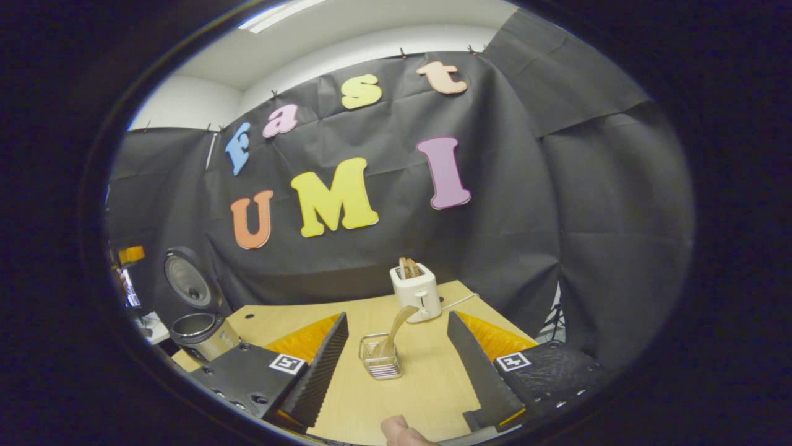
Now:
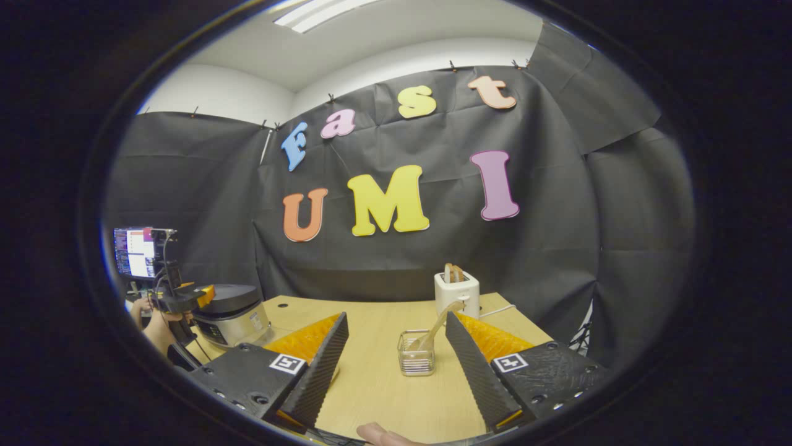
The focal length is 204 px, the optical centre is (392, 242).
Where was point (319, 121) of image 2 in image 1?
[262, 120]
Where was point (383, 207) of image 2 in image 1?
[329, 205]
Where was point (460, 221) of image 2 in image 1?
[410, 212]
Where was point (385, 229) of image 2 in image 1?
[333, 227]
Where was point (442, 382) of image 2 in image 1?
[414, 383]
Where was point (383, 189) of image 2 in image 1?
[328, 186]
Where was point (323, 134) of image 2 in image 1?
[265, 132]
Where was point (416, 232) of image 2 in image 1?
[366, 228]
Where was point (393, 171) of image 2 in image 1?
[337, 165]
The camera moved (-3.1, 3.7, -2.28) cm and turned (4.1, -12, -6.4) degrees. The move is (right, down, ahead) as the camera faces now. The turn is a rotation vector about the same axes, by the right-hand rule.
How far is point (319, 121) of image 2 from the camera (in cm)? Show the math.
Same point in image 1: (262, 120)
Lens distortion: too large to triangulate
Depth by eye ≈ 105.5 cm
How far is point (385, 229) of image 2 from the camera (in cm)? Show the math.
Same point in image 1: (333, 227)
Lens distortion: small
Without the rotation = (333, 227) rotated by (-4.1, 12, 6.4) degrees = (378, 238)
Shift in y = 238 - 229 = 9 px, too small to triangulate
Depth by eye ≈ 87.2 cm
